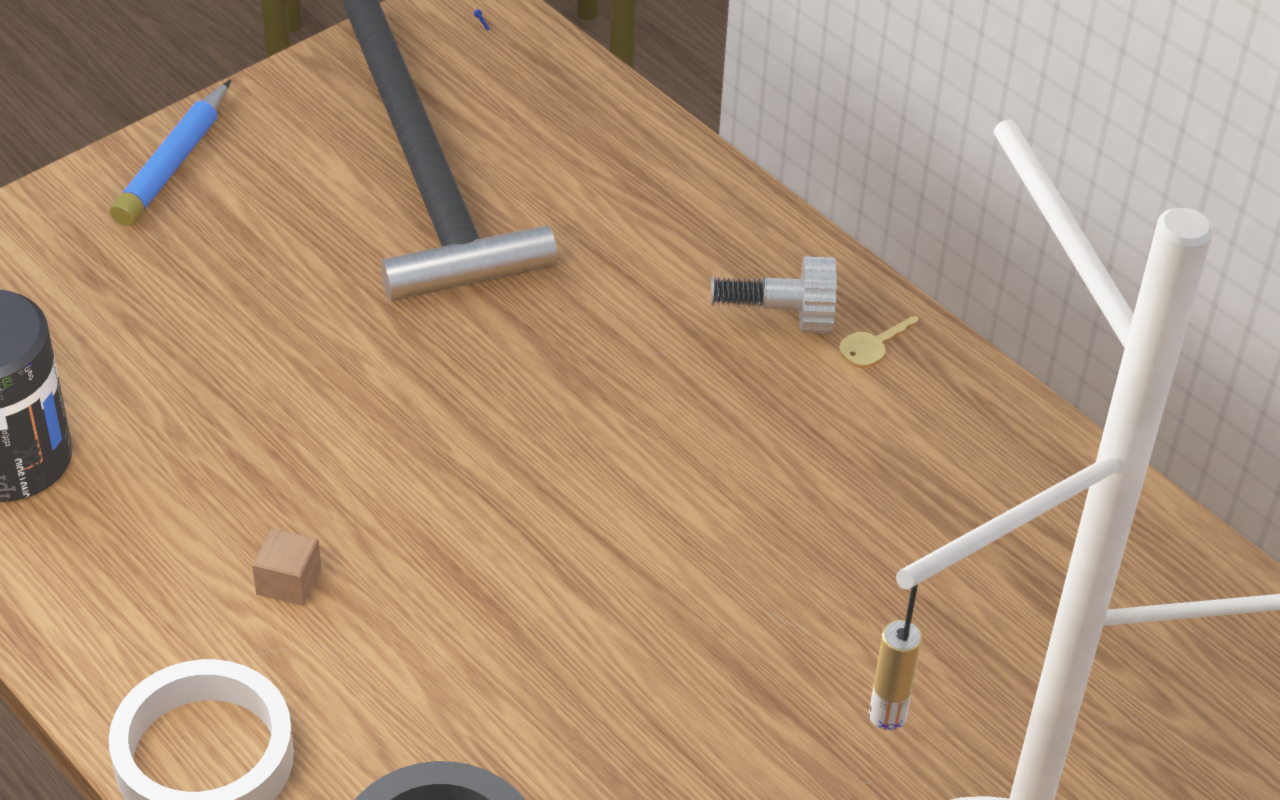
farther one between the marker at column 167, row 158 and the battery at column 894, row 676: the marker
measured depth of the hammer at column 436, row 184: 1.61 m
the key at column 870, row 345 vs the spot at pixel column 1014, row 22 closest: the key at column 870, row 345
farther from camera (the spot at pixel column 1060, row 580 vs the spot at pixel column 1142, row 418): the spot at pixel column 1060, row 580
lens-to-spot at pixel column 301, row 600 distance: 1.39 m
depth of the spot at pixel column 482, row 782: 1.27 m
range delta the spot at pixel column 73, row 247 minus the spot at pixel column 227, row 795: 0.31 m
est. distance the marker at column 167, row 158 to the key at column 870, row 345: 0.48 m
